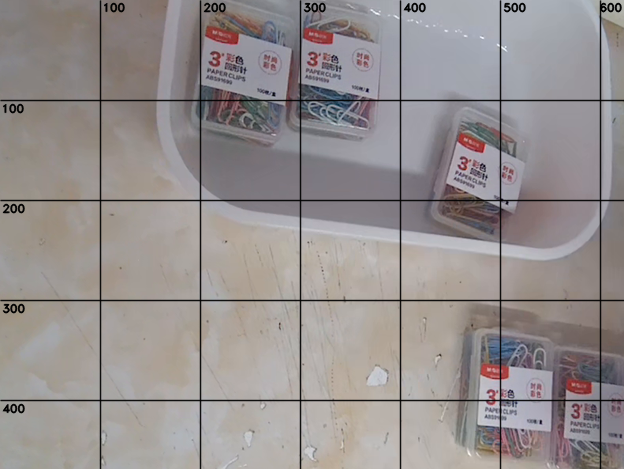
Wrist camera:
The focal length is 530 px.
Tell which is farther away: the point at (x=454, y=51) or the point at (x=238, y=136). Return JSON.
{"answer": "point at (x=454, y=51)"}

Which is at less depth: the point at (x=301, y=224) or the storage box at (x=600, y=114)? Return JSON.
{"answer": "point at (x=301, y=224)"}

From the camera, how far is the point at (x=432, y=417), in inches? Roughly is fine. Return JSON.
{"answer_in": 12}

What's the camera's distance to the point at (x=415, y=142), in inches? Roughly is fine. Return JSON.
{"answer_in": 13}

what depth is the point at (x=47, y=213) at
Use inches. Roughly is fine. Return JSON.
{"answer_in": 11}

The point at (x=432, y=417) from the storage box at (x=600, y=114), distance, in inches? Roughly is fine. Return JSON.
{"answer_in": 7}

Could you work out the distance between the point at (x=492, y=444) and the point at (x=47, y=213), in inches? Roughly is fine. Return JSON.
{"answer_in": 11}

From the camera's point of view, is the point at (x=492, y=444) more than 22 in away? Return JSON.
{"answer": false}

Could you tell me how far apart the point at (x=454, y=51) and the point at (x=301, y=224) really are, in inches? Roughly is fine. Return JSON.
{"answer_in": 7}

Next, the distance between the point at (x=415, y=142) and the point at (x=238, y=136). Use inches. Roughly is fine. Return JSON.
{"answer_in": 4}

